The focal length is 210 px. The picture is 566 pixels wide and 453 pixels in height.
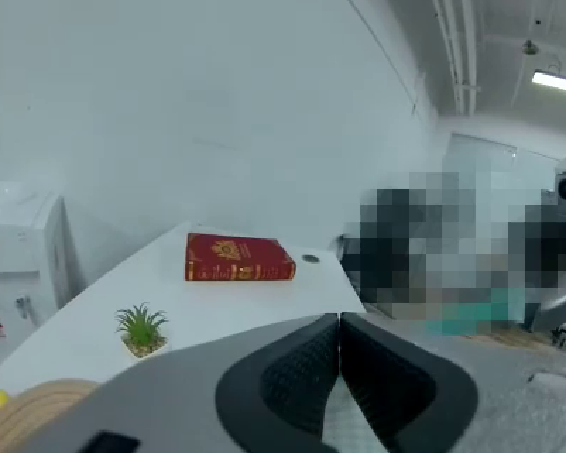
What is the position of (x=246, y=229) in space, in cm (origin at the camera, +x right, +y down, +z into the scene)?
(-18.8, 1.5, 112.0)

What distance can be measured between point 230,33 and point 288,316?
100.4 cm

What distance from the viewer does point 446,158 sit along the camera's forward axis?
2.72 metres

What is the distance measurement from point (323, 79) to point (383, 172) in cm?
120.6

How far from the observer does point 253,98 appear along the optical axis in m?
0.86

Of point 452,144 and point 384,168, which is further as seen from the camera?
point 452,144

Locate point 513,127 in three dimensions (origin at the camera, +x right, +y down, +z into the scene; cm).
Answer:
(347.6, -151.4, 183.9)

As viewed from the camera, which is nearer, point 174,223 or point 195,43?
point 195,43

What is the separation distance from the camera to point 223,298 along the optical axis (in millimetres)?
477

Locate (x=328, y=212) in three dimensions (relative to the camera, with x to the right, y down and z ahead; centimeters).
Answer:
(32.6, -10.2, 152.9)

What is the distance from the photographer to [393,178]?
83.46 inches

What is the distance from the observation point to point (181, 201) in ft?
2.81

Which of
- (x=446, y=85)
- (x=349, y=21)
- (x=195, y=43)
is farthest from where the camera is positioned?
(x=446, y=85)

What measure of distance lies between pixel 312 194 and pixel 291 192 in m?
0.19

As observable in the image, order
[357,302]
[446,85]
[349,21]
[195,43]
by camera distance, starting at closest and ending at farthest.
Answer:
[357,302] < [195,43] < [349,21] < [446,85]

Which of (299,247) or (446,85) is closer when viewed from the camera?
(299,247)

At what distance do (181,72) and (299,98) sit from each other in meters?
0.59

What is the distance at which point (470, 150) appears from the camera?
2.41m

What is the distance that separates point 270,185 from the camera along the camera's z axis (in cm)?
111.3

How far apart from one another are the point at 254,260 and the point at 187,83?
0.67 meters

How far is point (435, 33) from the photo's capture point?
168.6cm

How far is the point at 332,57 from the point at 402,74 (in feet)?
3.77

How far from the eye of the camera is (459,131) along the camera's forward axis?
2.49m
